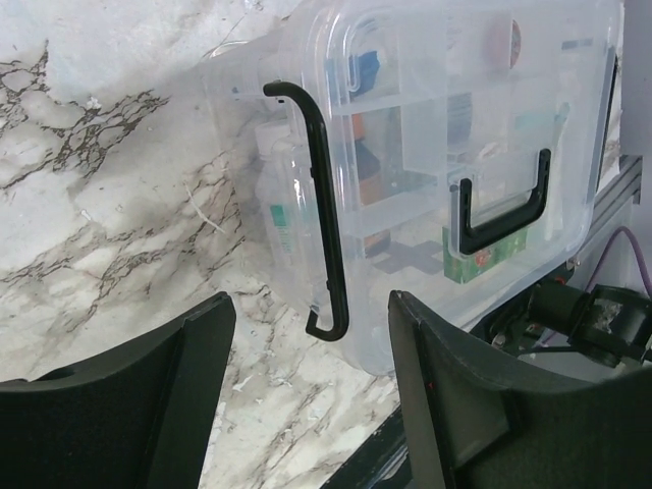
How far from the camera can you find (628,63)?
53.1cm

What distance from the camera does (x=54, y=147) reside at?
0.201 meters

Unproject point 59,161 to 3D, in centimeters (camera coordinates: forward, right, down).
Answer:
(20.3, -13.9, -4.5)

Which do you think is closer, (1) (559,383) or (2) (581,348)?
(1) (559,383)

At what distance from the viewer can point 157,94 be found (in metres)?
0.221

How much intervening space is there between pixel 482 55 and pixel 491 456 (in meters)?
0.171

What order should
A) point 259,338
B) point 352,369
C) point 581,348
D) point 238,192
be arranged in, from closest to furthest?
1. point 238,192
2. point 259,338
3. point 352,369
4. point 581,348

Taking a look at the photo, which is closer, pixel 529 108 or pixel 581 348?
pixel 529 108

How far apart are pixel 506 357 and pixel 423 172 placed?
4.03 inches

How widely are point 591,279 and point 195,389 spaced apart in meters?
0.721

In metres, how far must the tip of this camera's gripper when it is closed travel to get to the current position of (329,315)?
0.025

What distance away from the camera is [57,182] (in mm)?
205

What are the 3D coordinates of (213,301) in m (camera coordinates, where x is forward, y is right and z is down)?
(0.131, -0.038, 0.017)

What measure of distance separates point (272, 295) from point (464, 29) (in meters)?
0.212

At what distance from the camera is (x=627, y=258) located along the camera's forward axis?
72.3cm

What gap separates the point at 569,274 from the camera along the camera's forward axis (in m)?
0.595

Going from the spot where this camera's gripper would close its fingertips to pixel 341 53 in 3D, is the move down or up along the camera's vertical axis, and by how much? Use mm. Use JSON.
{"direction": "up", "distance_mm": 84}

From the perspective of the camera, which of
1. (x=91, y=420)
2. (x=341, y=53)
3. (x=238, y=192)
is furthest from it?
(x=238, y=192)

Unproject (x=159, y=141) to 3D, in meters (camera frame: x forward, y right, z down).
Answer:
(0.228, -0.098, -0.062)

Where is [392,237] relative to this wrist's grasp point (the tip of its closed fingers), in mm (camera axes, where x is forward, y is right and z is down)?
(22, 34, -24)

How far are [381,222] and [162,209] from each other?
0.143m

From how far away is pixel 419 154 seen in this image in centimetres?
16.7

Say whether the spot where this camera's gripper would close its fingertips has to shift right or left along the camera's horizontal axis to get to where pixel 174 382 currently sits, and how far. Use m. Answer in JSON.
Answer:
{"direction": "left", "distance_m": 0.029}

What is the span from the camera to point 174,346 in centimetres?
9.3

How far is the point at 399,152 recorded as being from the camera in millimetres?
161

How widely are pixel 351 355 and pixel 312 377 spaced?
18.7 centimetres

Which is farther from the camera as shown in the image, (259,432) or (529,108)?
(259,432)
